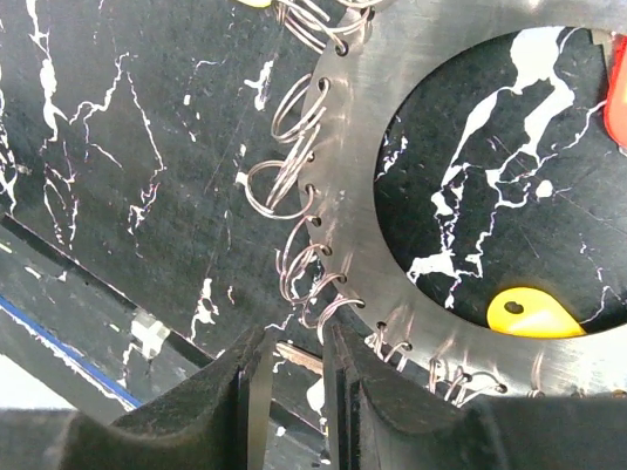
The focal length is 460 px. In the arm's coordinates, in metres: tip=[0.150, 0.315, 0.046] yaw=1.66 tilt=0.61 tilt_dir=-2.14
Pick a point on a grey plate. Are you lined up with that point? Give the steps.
Grey plate: at (428, 26)
Going straight down, the gripper lands at: (323, 280)
Offset right in the picture ≈ 0.027 m
Offset up in the picture ≈ 0.086 m
Picture right, in the arm's axes = (cos(yaw), sin(yaw)) = (cos(1.66), sin(1.66)) = (-0.089, 0.996)
Picture up, in the arm's axes = (-sin(yaw), cos(yaw)) = (-0.996, -0.089)
Move = offset right × picture right + offset up × picture up = 0.027 × (-0.089, 0.996) + 0.086 × (-0.996, -0.089) = (-0.088, 0.019) m
New position = tip + move = (0.150, 0.315) + (-0.088, 0.019) = (0.062, 0.334) m
Distance to move = √((-0.088)² + 0.019²) = 0.090 m
Lined up (within 0.02 m)? 0.090 ≥ 0.02, so no
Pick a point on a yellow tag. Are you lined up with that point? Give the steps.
Yellow tag: at (522, 311)
Going straight down, the gripper lands at: (323, 280)
Offset right in the picture ≈ 0.067 m
Offset up in the picture ≈ 0.008 m (as if seen from straight overhead; perspective puts the point's pixel below the landing spot)
Picture right, in the arm's axes = (cos(yaw), sin(yaw)) = (cos(1.66), sin(1.66)) = (-0.089, 0.996)
Picture up, in the arm's axes = (-sin(yaw), cos(yaw)) = (-0.996, -0.089)
Move = offset right × picture right + offset up × picture up = 0.067 × (-0.089, 0.996) + 0.008 × (-0.996, -0.089) = (-0.014, 0.066) m
New position = tip + move = (0.150, 0.315) + (-0.014, 0.066) = (0.136, 0.381) m
Distance to move = √((-0.014)² + 0.066²) = 0.067 m
Lined up (within 0.02 m)? 0.067 ≥ 0.02, so no
